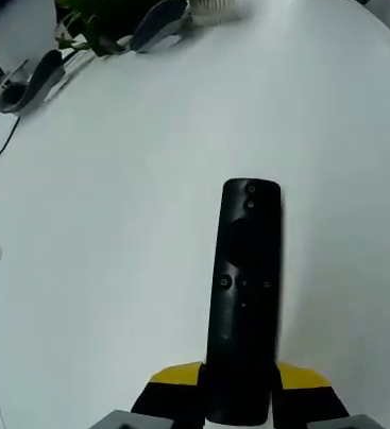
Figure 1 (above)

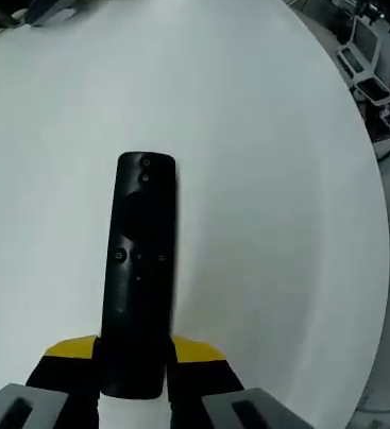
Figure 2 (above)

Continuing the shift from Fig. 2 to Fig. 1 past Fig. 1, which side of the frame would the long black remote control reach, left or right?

right

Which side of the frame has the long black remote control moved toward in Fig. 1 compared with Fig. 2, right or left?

right

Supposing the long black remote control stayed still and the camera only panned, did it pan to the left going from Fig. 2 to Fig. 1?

yes

